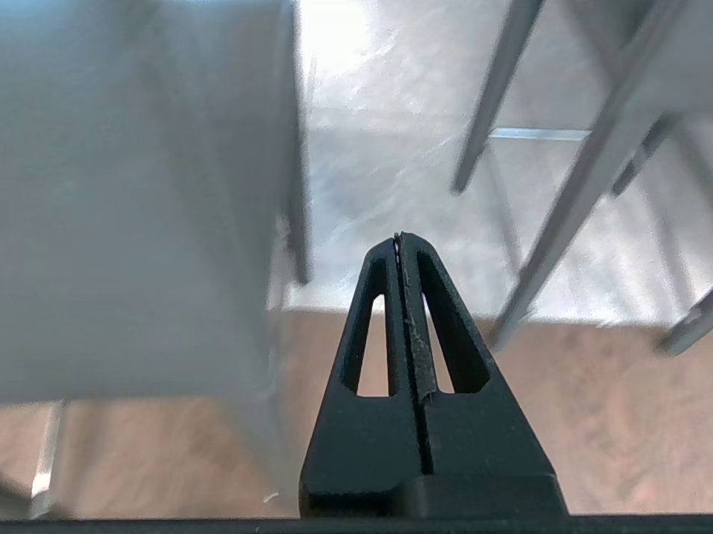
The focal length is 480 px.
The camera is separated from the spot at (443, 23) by 1.580m.
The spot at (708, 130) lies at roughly 1.150m from the camera.
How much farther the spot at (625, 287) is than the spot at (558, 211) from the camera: 0.392m.
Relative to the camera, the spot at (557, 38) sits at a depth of 1.573m.
